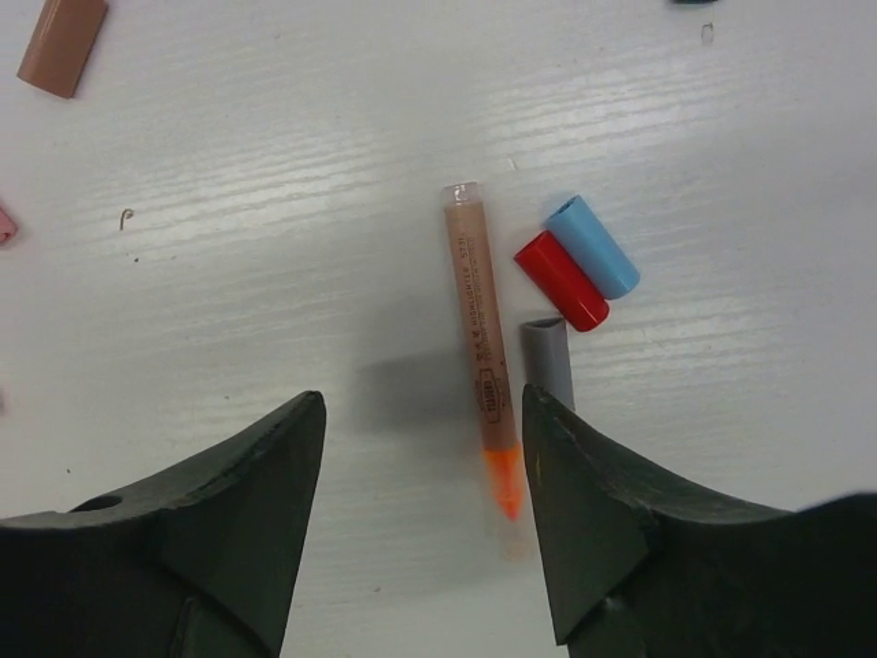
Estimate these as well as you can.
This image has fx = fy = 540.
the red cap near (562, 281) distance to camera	15.5 centimetres
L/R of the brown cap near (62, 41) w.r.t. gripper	left
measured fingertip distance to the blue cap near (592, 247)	6.4 centimetres
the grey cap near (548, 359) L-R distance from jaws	3.7 centimetres to the right
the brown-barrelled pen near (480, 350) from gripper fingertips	2.8 centimetres
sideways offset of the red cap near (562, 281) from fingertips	4.0 centimetres to the right
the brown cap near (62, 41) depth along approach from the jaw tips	7.5 centimetres
